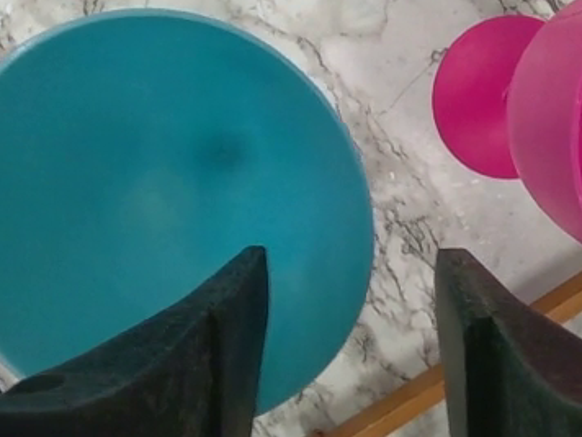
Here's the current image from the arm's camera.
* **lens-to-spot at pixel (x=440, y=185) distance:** 29.3cm
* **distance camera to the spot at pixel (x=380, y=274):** 30.4cm
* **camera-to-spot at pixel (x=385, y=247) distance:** 30.1cm
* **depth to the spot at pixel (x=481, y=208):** 29.5cm
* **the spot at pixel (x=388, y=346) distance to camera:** 31.2cm
